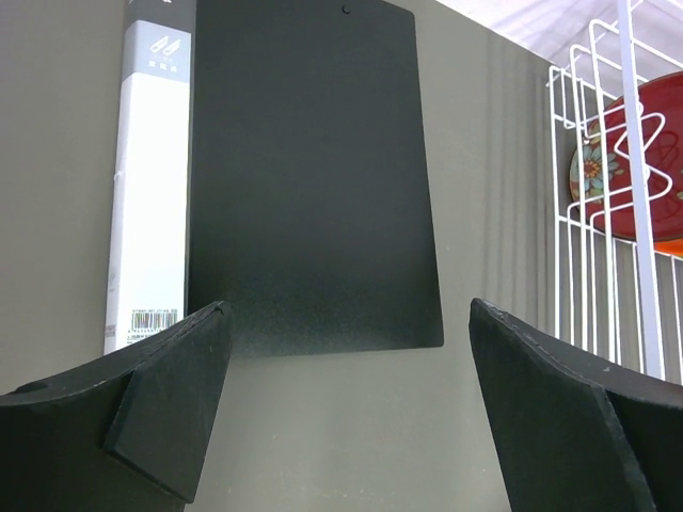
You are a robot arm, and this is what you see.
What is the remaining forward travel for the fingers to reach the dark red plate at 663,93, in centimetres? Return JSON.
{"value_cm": 27.3}
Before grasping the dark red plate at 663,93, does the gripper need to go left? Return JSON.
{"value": false}
